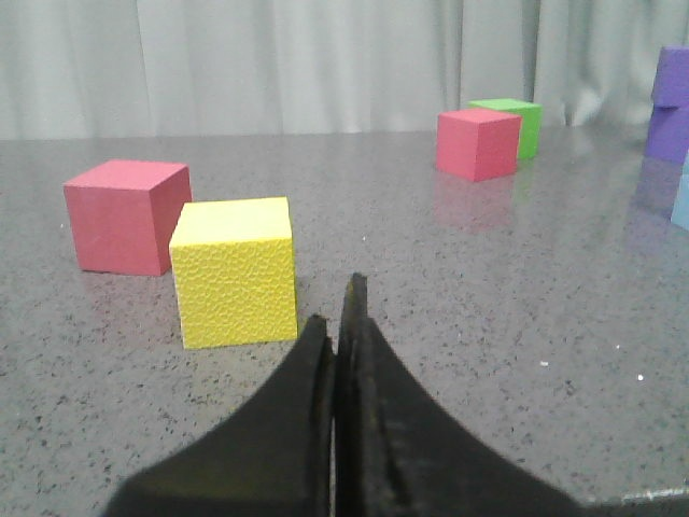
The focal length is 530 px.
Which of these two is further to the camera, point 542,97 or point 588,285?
point 542,97

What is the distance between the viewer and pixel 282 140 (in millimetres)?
733

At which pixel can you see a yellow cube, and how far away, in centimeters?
(234, 270), 26.4 centimeters

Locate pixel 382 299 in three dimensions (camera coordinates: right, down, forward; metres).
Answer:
(0.023, 0.040, 0.324)

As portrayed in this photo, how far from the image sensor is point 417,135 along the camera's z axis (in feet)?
2.484

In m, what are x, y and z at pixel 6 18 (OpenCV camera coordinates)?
(-0.441, -0.281, 0.691)

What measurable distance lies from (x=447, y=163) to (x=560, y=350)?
328mm

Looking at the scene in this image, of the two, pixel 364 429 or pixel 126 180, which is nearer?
pixel 364 429

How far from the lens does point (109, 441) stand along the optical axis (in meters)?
0.221

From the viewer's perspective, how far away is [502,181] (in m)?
0.546

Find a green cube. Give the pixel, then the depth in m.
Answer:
[529,131], 0.612 m

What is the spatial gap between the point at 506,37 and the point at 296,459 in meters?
0.766

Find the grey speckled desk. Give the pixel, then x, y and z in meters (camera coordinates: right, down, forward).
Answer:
(518, 311), at (0.101, 0.045, 0.310)

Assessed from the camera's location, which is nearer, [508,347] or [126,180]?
[508,347]

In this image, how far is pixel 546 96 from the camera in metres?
0.777

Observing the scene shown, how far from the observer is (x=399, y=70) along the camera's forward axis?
2.458 ft

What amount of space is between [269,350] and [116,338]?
8.6 centimetres

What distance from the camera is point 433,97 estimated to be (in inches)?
30.28

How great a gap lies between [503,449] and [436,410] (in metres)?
0.154

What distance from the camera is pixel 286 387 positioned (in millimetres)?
88

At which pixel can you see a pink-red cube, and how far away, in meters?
(123,217), 0.345 meters
